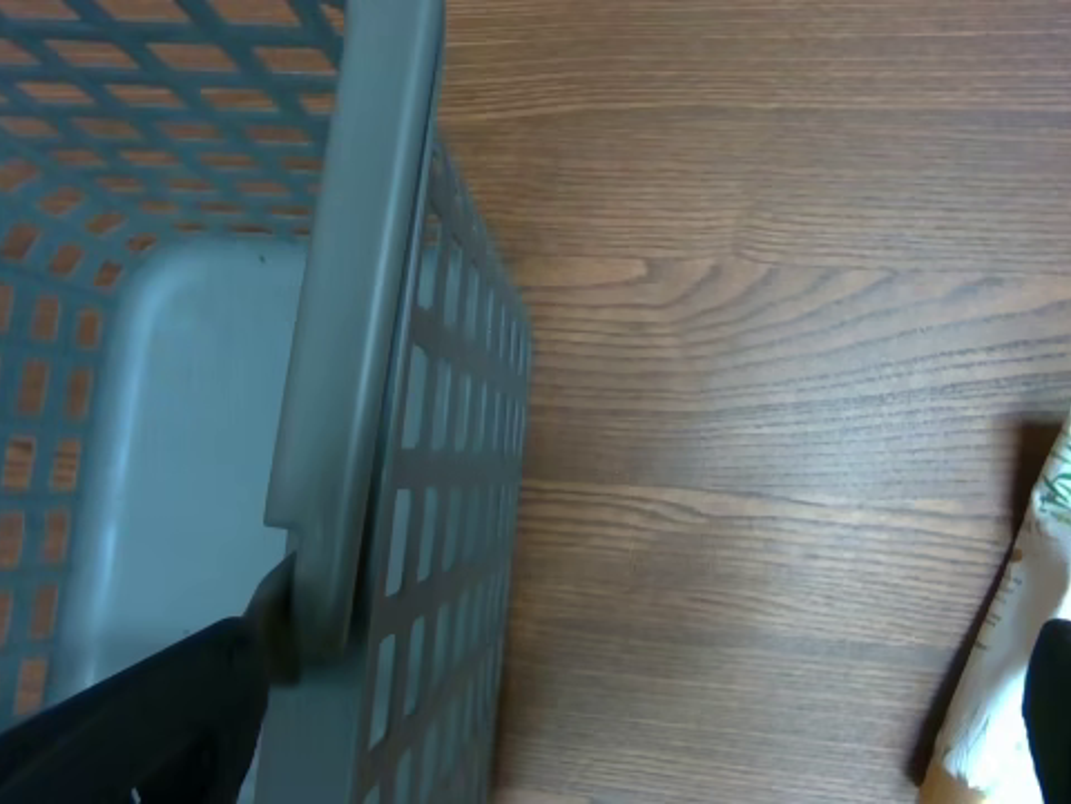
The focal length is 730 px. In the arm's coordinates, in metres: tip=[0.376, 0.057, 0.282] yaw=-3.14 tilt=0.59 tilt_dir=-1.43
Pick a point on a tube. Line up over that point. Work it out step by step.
Tube: at (1054, 581)
Going straight down, the gripper lands at: (680, 538)
Offset right in the picture ≈ 0.173 m
Offset up in the picture ≈ -0.016 m
Picture right, in the arm's axes = (cos(yaw), sin(yaw)) = (cos(-3.14), sin(-3.14)) = (-1.000, -0.002)
Picture up, in the arm's axes = (-sin(yaw), cos(yaw)) = (0.002, -1.000)
Move = offset right × picture right + offset up × picture up = 0.173 × (-1.000, -0.002) + (-0.016) × (0.002, -1.000) = (-0.173, 0.016) m
Target = tip + move = (0.376, 0.057) + (-0.173, 0.016) = (0.203, 0.073) m
Length of the move = √((-0.173)² + 0.016²) = 0.174 m
Already lined up (within 0.02 m)? 0.174 ≥ 0.02, so no
